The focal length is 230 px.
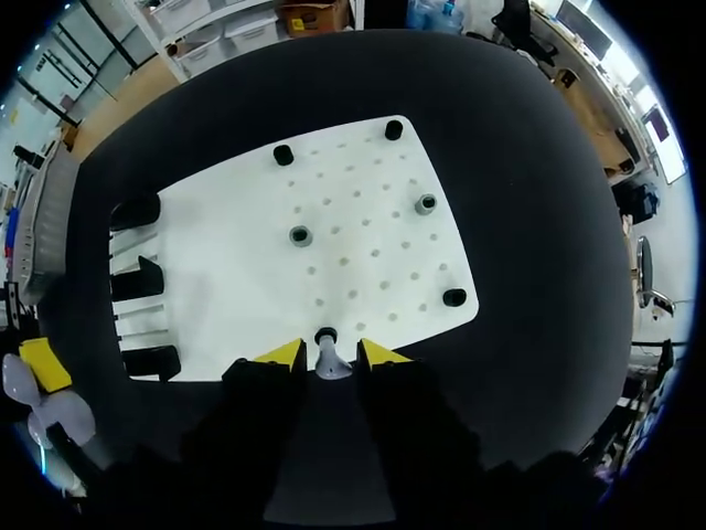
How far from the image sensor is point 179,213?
0.484ft

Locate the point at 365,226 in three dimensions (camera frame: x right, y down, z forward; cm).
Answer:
(1.6, -1.9, 14.2)

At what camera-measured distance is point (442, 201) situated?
14.3cm

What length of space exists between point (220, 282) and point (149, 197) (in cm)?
8.8

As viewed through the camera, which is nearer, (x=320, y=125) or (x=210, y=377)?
(x=210, y=377)

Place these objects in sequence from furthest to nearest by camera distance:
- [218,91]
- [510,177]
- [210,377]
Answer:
[218,91] > [510,177] > [210,377]

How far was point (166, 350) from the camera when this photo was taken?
11.5 centimetres

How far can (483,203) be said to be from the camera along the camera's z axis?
0.147 metres

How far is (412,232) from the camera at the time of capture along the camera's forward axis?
14.0cm

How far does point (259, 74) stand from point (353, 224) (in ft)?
0.646

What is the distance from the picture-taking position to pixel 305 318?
5.30 inches

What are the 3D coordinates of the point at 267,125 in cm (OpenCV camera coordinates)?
(-5.9, -10.9, 16.3)

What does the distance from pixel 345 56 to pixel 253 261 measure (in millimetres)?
223

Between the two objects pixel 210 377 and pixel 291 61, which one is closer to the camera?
pixel 210 377

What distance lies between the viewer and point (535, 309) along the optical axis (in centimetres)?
13.4

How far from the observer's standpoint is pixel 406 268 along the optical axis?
5.40 inches

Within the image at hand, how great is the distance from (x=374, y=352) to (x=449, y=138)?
168 mm
